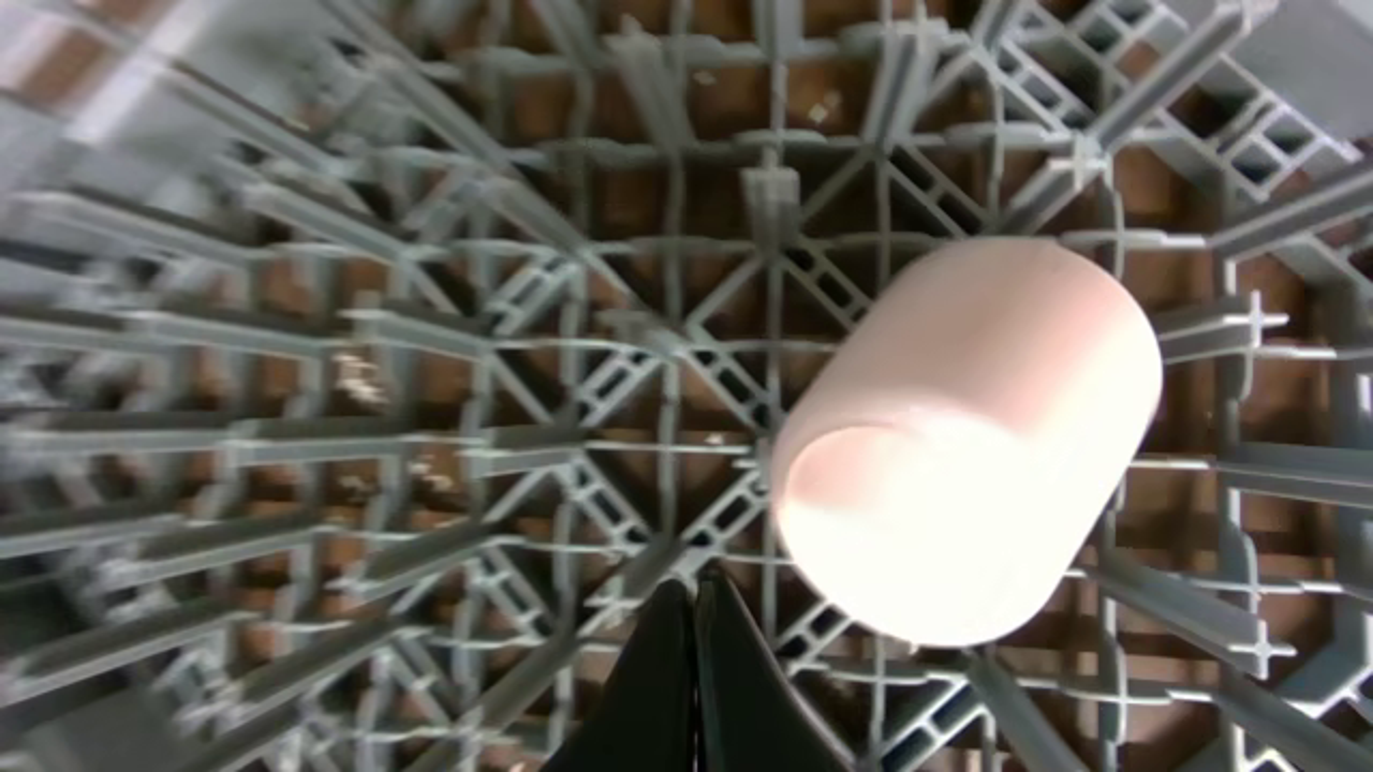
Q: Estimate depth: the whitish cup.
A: Roughly 14 cm.
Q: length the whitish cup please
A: Roughly 11 cm.
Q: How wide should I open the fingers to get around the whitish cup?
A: Roughly 7 cm.
